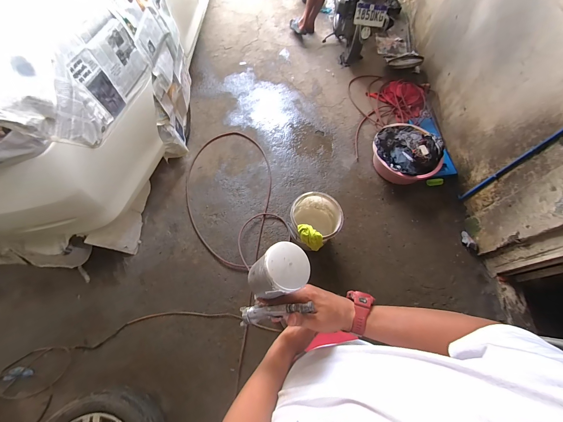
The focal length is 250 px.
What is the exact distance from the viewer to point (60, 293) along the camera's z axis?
1.455m

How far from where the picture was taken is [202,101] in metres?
2.195

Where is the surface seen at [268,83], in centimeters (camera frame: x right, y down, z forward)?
(-12.3, -117.3, 231.4)

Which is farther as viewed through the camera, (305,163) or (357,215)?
(305,163)

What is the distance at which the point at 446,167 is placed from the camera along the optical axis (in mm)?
1933

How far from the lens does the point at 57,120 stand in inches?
35.63

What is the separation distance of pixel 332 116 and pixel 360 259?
1228mm

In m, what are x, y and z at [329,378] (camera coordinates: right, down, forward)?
(0.070, 0.245, 0.365)

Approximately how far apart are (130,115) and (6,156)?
20.66 inches

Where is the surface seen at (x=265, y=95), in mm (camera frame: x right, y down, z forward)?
(-145, -1033, 2236)

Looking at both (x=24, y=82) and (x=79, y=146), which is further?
(x=79, y=146)

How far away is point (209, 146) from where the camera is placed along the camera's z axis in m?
1.988

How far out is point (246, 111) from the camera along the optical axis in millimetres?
2147

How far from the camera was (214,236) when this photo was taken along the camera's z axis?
1.658 m

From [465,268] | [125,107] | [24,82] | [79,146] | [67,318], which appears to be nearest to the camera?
[24,82]

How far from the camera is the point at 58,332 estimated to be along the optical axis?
53.78 inches

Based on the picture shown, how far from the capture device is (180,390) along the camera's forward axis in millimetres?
1264

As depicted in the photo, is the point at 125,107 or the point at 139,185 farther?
the point at 139,185

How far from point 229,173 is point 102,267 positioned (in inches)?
39.30

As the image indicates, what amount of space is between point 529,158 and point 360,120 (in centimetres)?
115.1

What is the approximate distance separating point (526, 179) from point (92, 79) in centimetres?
218.4

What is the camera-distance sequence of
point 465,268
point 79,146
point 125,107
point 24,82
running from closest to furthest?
point 24,82 → point 79,146 → point 125,107 → point 465,268

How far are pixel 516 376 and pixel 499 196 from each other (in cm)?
175.8
